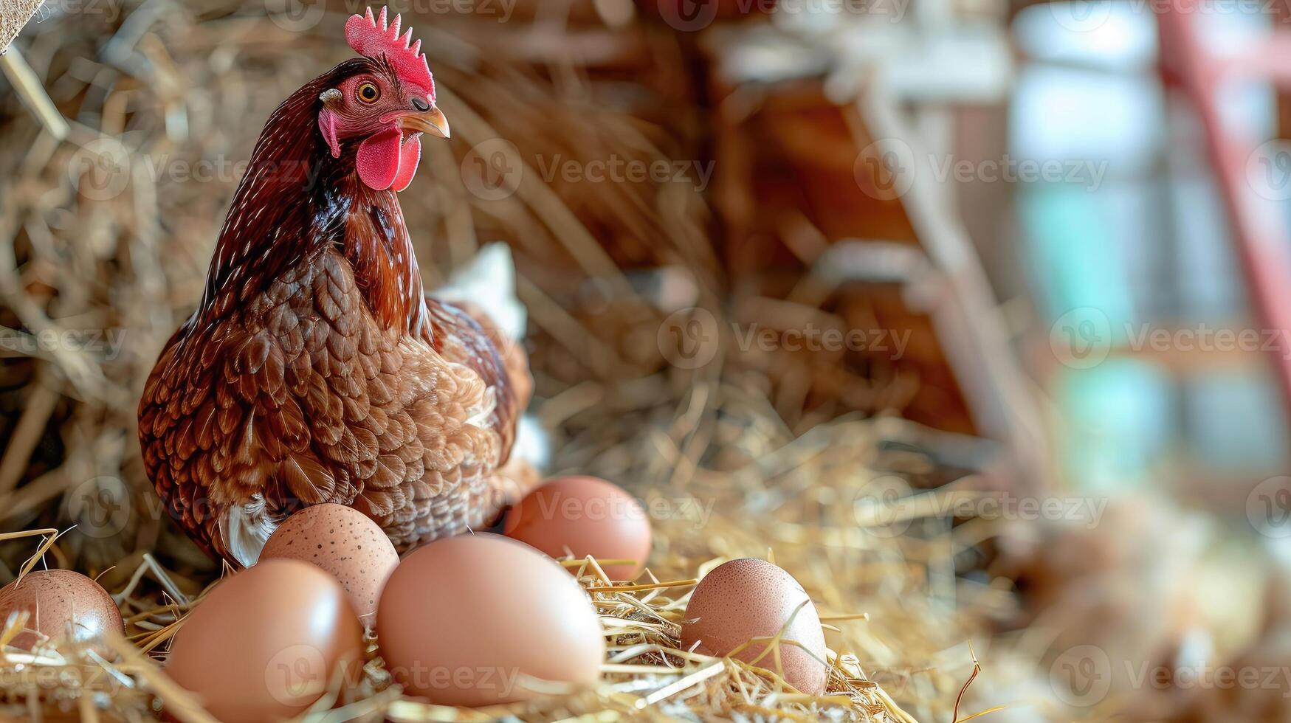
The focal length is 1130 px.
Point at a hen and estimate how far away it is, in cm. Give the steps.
Position in the image: (334, 335)
Edges: (252, 563), (368, 13)
Apparent size = sqrt((368 - 252)^2 + (563 - 13)^2) = 562 px
True size ≈ 20.0 cm
Distance from the camera = focal length * true size / apparent size = 1130 * 20.0 / 562 = 40.2 cm
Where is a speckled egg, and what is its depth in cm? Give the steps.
Position in the image: (486, 623)
Edges: (380, 614), (601, 633)
Apparent size = sqrt((601 - 380)^2 + (633 - 614)^2) = 222 px
True size ≈ 6.7 cm
Distance from the camera = focal length * true size / apparent size = 1130 * 6.7 / 222 = 34.1 cm
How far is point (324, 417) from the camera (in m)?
0.40
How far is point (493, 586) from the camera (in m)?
0.34
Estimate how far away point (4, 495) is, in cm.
54.0
